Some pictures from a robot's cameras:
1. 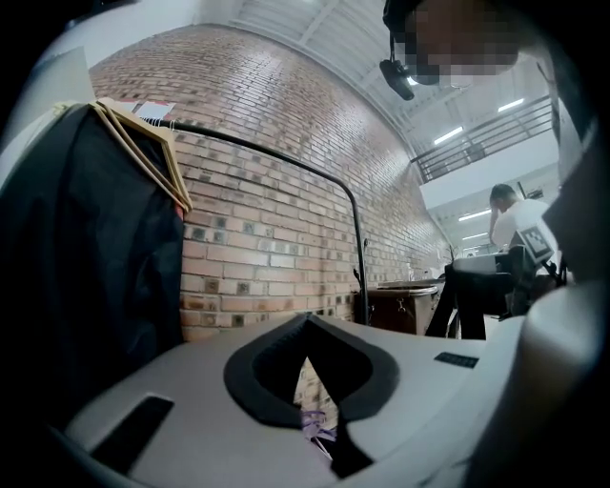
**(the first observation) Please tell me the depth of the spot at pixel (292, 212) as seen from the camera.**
70.4 centimetres

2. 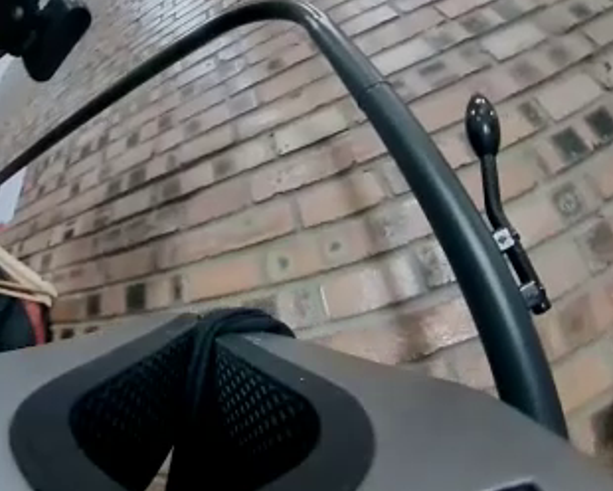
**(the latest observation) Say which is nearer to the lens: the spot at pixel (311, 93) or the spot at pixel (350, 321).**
the spot at pixel (350, 321)

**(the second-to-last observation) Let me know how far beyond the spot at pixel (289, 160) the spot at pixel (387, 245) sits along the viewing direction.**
69.4 centimetres

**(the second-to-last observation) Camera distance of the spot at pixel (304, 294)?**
65.0 centimetres

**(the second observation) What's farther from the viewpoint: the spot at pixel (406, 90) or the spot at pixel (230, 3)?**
the spot at pixel (230, 3)

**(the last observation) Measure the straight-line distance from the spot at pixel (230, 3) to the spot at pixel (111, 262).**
75.3 centimetres

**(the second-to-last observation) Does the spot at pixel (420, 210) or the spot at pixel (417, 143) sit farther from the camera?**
the spot at pixel (417, 143)

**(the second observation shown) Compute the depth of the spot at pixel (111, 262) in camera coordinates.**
49.4 centimetres

